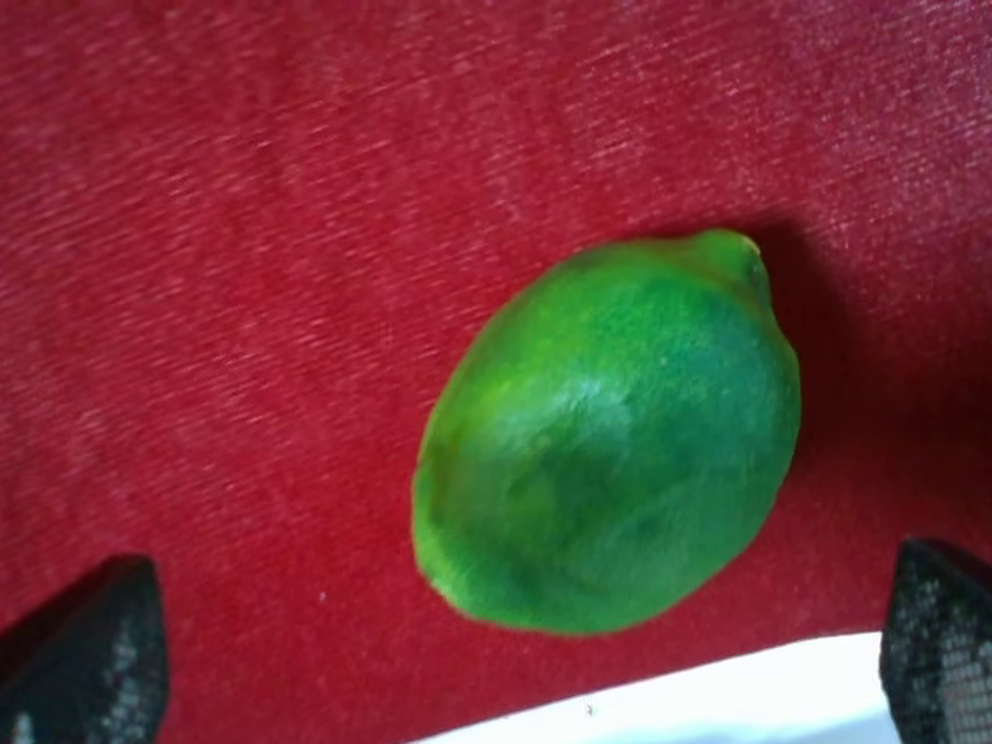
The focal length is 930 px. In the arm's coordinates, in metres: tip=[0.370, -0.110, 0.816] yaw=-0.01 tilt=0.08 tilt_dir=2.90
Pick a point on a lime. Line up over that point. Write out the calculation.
Lime: pixel (609, 434)
Spot straight below the gripper: (537, 480)
Gap right in the image ~ 0.011 m
Gap up in the image ~ 0.009 m
Image right, in the arm's axes = (cos(yaw), sin(yaw)) = (cos(-0.01), sin(-0.01)) = (1.000, -0.010)
Image up, in the arm's axes = (-sin(yaw), cos(yaw)) = (0.010, 1.000)
Move = gap right * image right + gap up * image up = 0.011 * (1.000, -0.010) + 0.009 * (0.010, 1.000) = (0.011, 0.009) m
New position = tip + move = (0.370, -0.110) + (0.011, 0.009) = (0.381, -0.101) m
Distance to move = sqrt(0.011**2 + 0.009**2) = 0.014 m
Lined up to begin with (within 0.02 m)? 0.014 < 0.02, so yes
